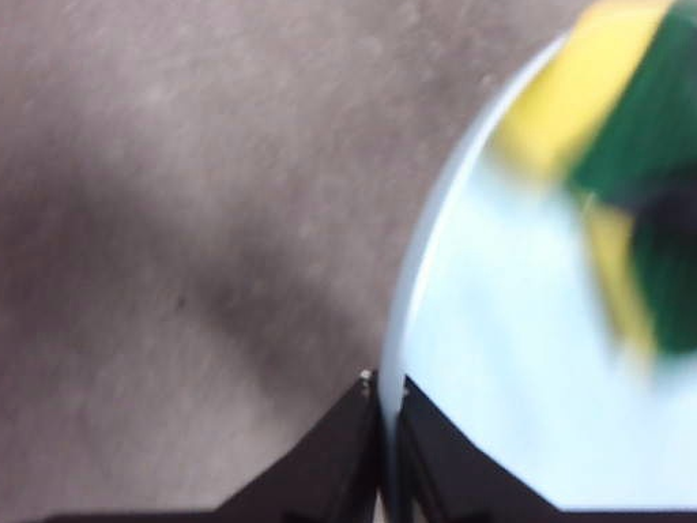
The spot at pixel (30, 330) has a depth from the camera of 26.6 centimetres.
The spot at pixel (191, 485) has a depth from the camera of 26.2 centimetres.
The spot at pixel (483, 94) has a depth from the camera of 38.9 centimetres.
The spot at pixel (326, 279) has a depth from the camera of 31.0 centimetres.
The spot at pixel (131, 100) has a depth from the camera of 31.4 centimetres.
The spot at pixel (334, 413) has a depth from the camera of 10.9 centimetres.
